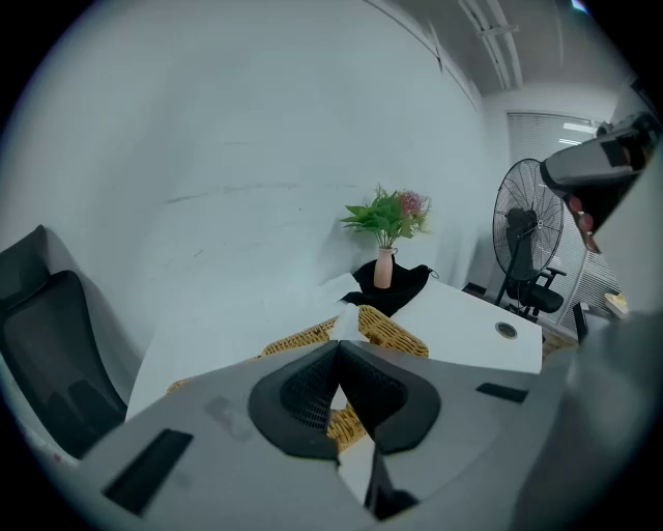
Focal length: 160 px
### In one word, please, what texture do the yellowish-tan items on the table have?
Woven

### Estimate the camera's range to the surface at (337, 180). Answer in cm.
42.8

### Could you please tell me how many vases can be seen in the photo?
Just one

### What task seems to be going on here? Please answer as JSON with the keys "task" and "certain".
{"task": "handling a woven item on the table with the gripper", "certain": false}

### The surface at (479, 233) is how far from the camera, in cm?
150.3

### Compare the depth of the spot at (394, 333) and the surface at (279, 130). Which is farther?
surface at (279, 130)

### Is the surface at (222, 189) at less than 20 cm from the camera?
no

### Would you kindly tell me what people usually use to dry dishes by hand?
A dish towel

